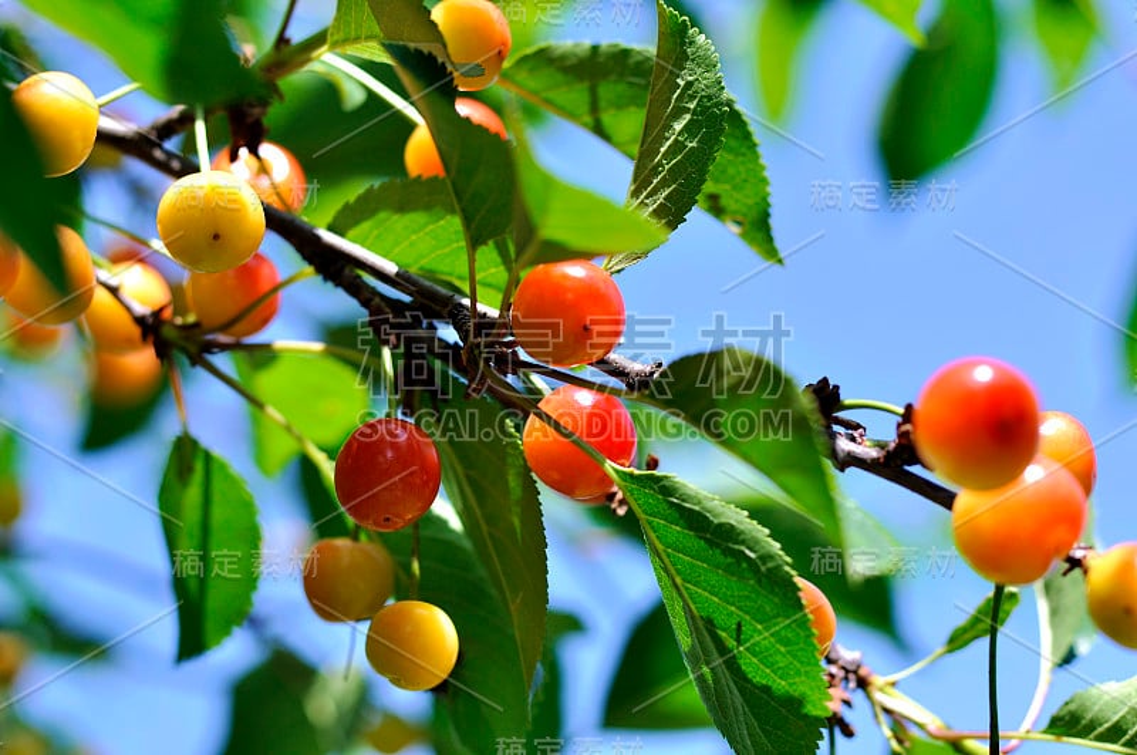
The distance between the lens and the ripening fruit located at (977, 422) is 0.18 m.
